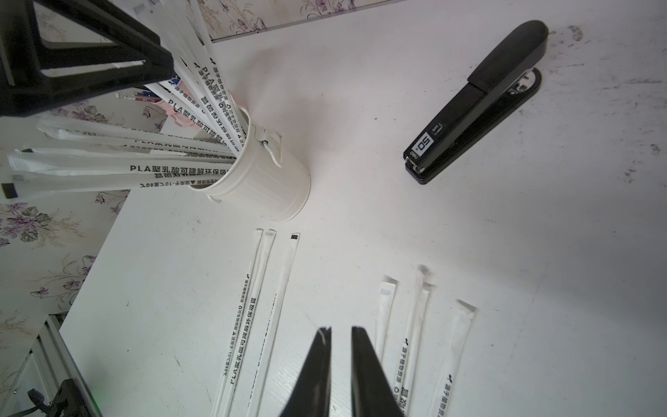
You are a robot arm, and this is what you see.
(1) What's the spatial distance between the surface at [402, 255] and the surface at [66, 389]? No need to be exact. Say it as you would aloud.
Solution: sixty centimetres
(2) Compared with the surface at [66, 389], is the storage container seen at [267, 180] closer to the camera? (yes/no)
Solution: yes
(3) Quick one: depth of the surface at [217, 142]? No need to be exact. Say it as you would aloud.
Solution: twenty-eight centimetres
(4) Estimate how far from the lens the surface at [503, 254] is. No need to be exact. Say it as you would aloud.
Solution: twenty centimetres
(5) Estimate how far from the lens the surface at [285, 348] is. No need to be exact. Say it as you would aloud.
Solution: twenty-six centimetres
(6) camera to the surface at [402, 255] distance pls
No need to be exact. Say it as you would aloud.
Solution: twenty-four centimetres
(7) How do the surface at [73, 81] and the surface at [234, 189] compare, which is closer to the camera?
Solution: the surface at [73, 81]
